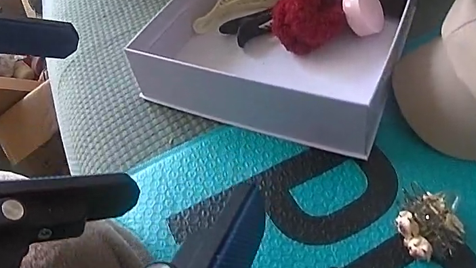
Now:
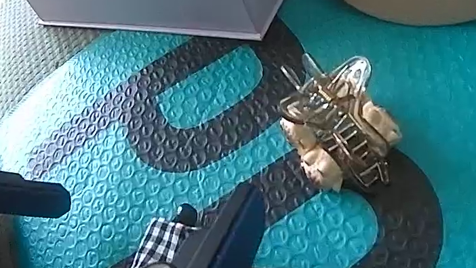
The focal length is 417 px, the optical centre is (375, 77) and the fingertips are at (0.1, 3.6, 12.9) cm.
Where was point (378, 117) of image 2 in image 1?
[456, 222]
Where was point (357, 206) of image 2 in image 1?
out of view
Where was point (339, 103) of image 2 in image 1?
[441, 214]
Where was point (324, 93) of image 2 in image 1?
[432, 207]
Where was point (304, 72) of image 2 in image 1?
[397, 185]
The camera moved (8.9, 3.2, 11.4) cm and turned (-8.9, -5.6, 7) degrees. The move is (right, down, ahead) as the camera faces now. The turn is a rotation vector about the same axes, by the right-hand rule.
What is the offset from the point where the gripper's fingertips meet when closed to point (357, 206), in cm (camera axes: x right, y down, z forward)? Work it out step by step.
Same point in image 1: out of view, so can't triangulate
Depth ≈ 15.8 cm
Right of the camera ≈ -0.7 cm
Down from the camera ≈ 5.1 cm
From the fingertips = (right, down, depth) - fingertips = (-0.7, 5.1, 15.8) - (0.1, 3.6, 12.9) = (-0.8, 1.5, 2.9) cm
Would the fingertips close on that exact spot? no
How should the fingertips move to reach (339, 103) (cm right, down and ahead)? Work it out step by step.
Same point in image 1: (441, 214)
Lens distortion: small
With the camera's turn undone = (441, 214) rotated by (8.9, 5.6, -7) degrees = (493, 136)
Disparity in x = 493 - 339 = 154 px
Pixels from centre = 493 - 375 = 118 px
Depth = (focal length · move right - pixels from centre · move ahead) / disparity = (417 · 8.9 - 118 · 11.4) / 154 = (3711.3 - 1345.2) / 154 = 2366.1 / 154 = 15.4 cm
Right of the camera = (x - centre x) · depth / focal length = (339 - 375) · 15.4 / 417 = -1.3 cm
Down from the camera = (y - centre y) · depth / focal length = (103 - 77) · 15.4 / 417 = 1.0 cm
From the fingertips = (right, down, depth) - fingertips = (-1.3, 1.0, 15.4) - (0.1, 3.6, 12.9) = (-1.4, -2.6, 2.5) cm
Would the fingertips close on that exact spot? no
